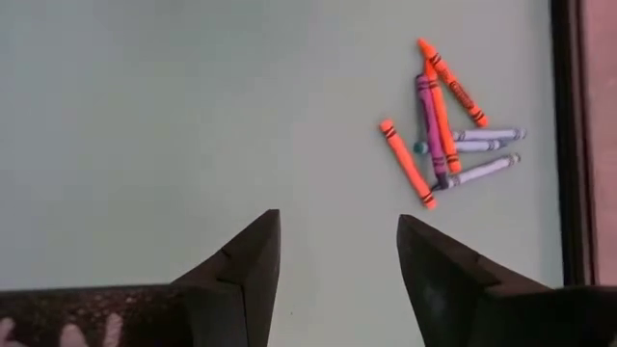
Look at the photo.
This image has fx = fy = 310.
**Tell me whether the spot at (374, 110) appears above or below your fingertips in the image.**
above

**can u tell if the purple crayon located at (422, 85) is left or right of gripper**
right

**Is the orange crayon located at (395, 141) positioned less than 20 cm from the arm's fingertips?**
yes

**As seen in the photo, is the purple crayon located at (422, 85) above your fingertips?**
yes

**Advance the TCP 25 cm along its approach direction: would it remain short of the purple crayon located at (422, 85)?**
no

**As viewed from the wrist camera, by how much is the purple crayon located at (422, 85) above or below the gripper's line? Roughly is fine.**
up by 4 cm

